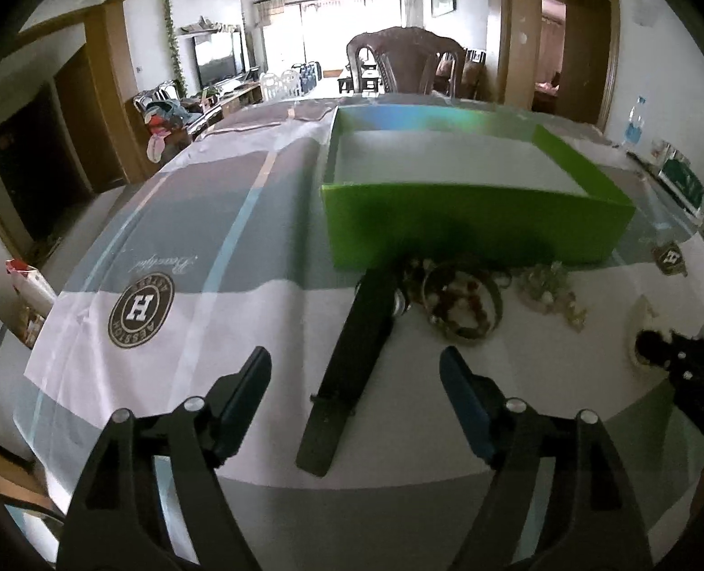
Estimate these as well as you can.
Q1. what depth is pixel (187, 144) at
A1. approx. 226 centimetres

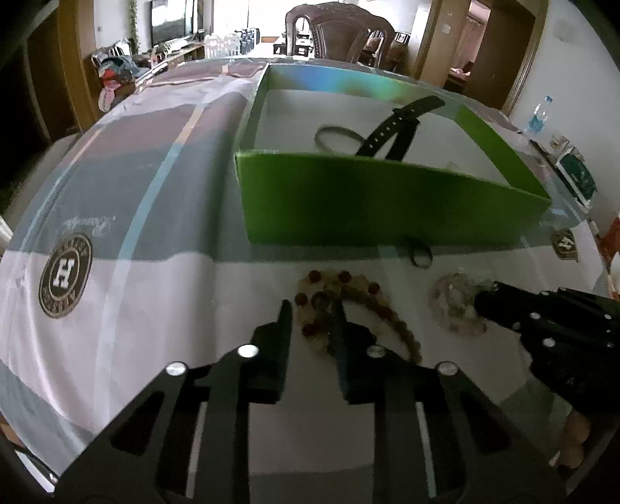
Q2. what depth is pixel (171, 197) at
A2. approx. 18 centimetres

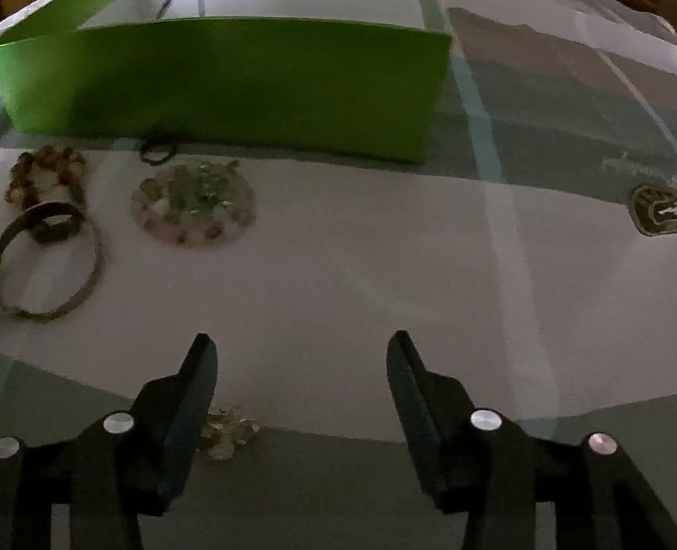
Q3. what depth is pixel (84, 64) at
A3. approx. 17 centimetres

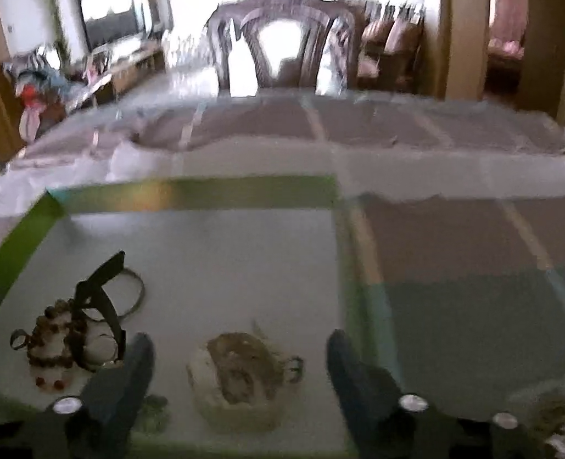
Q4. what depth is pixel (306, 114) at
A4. approx. 56 centimetres

